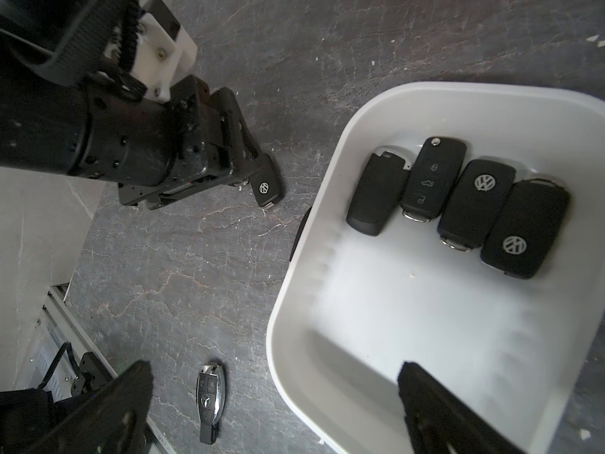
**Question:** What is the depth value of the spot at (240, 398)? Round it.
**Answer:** about 28 cm

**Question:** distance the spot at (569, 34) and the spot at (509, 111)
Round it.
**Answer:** about 12 cm

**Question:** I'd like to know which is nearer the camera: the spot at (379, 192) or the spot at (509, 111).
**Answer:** the spot at (509, 111)

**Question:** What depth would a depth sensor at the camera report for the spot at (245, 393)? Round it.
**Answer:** about 28 cm

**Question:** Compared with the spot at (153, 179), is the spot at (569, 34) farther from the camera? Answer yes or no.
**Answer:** yes

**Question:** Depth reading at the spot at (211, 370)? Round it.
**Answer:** about 28 cm

